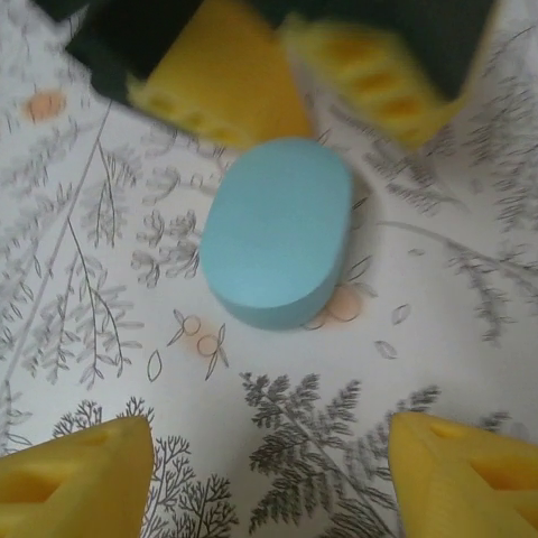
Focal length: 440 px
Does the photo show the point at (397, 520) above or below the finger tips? below
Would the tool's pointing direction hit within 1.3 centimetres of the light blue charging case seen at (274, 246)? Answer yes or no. no
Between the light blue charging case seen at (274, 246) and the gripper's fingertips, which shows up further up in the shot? the light blue charging case seen at (274, 246)
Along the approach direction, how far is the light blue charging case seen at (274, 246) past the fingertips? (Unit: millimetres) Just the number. 43
